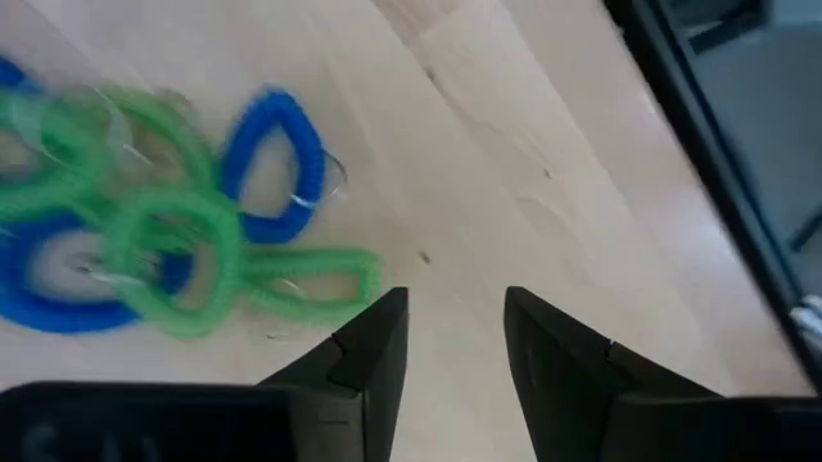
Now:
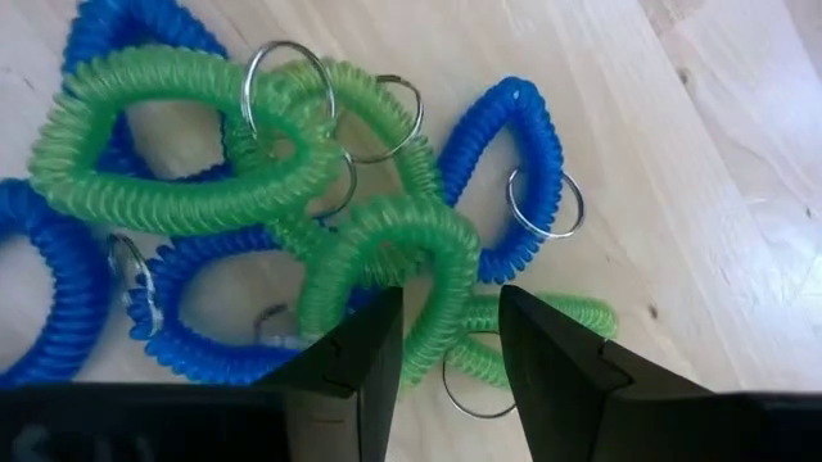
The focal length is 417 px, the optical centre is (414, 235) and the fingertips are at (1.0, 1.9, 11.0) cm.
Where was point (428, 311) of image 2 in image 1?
[220, 269]
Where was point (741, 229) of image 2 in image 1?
[492, 188]
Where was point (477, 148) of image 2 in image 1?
[248, 142]
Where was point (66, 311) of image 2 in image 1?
out of view
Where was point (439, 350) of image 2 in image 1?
[228, 294]
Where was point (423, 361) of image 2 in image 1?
[218, 303]
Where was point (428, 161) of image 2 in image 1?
[204, 154]
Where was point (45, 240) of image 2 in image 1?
out of view
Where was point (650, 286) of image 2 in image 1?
[419, 238]
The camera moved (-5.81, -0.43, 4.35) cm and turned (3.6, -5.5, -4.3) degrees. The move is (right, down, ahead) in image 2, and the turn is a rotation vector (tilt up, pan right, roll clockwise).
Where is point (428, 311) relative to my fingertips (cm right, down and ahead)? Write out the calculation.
In image 1: (220, 269)
Lens distortion: small
Without the rotation = (220, 269) rotated by (-3.6, 5.5, 4.3) degrees = (263, 281)
Parallax in x = 263 - 428 = -165 px
Pixels from centre = 263 - 414 = -151 px
Depth = (focal length * move right - pixels from centre * move ahead) / parallax = (417 * (-5.81) - (-151) * 4.35) / (-165) = (-2422.77 - (-656.85)) / (-165) = -1765.92 / (-165) = 10.7 cm
Right of the camera = (x - centre x) * depth / focal length = (428 - 414) * 10.7 / 417 = 0.4 cm
Down from the camera = (y - centre y) * depth / focal length = (311 - 235) * 10.7 / 417 = 2.0 cm
Offset = (right, down, depth) - fingertips = (0.4, 2.0, 10.7) - (1.0, 1.9, 11.0) = (-0.6, 0.1, -0.3) cm
Would the fingertips close on that exact spot? yes
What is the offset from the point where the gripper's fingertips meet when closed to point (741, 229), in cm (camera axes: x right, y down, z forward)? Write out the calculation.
In image 1: (492, 188)
Lens distortion: small
Without the rotation = (492, 188) rotated by (-3.6, 5.5, 4.3) degrees = (536, 221)
Parallax in x = 536 - 741 = -205 px
Pixels from centre = 536 - 414 = 122 px
Depth = (focal length * move right - pixels from centre * move ahead) / parallax = (417 * (-5.81) - 122 * 4.35) / (-205) = (-2422.77 - 530.7) / (-205) = -2953.47 / (-205) = 14.4 cm
Right of the camera = (x - centre x) * depth / focal length = (741 - 414) * 14.4 / 417 = 11.3 cm
Down from the camera = (y - centre y) * depth / focal length = (229 - 235) * 14.4 / 417 = -0.2 cm
Offset = (right, down, depth) - fingertips = (11.3, -0.2, 14.4) - (1.0, 1.9, 11.0) = (10.3, -2.1, 3.4) cm
Would the fingertips close on that exact spot? no
